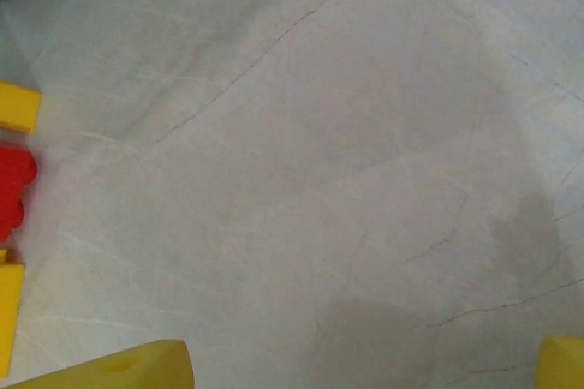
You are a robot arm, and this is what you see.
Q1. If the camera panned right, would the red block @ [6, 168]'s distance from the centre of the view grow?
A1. Yes.

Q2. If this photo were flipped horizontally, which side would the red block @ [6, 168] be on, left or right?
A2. Right.

